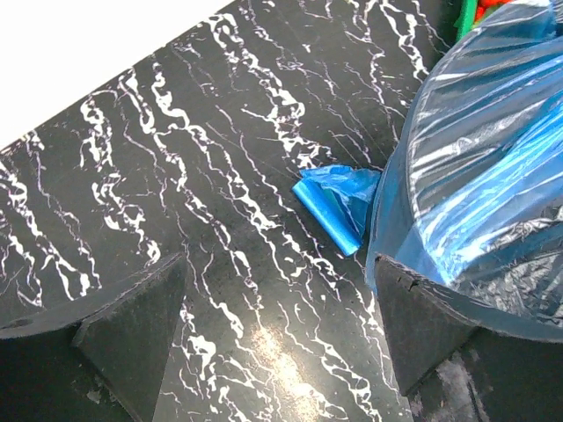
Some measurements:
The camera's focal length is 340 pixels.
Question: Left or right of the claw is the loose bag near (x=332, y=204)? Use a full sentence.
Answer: In this image, the loose bag near (x=332, y=204) sits on the gripper's right.

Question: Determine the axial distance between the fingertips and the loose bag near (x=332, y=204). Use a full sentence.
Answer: Along where the gripper points, the separation between its tips and the loose bag near (x=332, y=204) is 22.5 centimetres.

